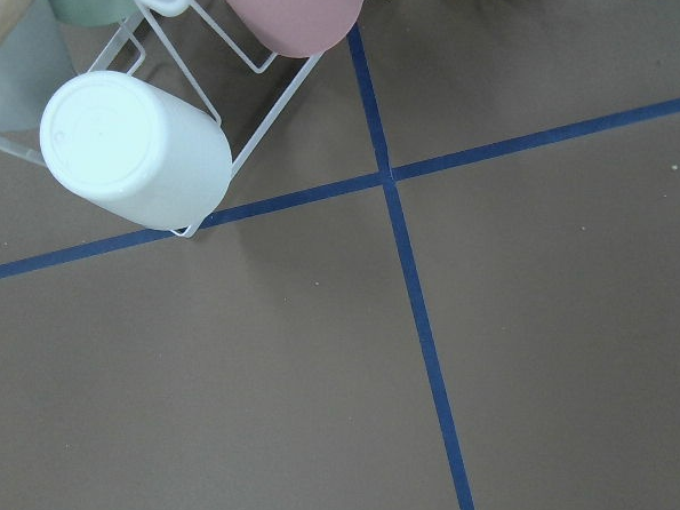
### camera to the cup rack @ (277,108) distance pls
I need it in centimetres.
About 39 centimetres.

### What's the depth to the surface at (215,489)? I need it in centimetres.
About 38 centimetres.

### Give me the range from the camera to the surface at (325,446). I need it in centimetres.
About 38 centimetres.

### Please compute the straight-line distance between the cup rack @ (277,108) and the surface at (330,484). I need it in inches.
About 11 inches.

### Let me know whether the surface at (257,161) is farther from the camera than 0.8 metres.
No.

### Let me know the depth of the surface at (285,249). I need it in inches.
About 15 inches.

